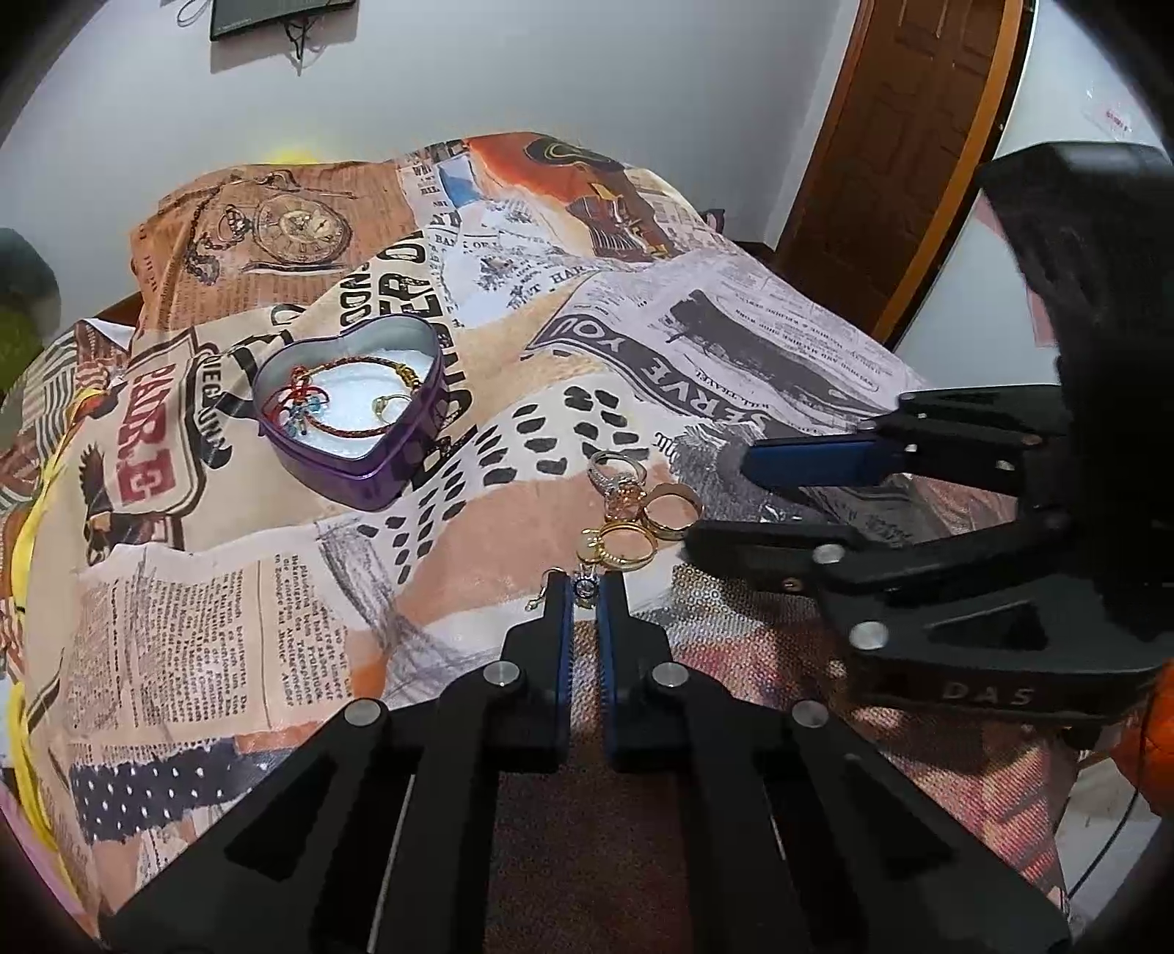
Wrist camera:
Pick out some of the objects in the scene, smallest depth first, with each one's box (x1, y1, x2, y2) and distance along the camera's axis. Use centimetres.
- gold ring: [577, 521, 657, 572], 13.6 cm
- silver ring: [588, 451, 647, 498], 15.4 cm
- purple heart-shaped box: [253, 315, 448, 511], 17.2 cm
- red gold bracelet: [262, 356, 420, 438], 17.8 cm

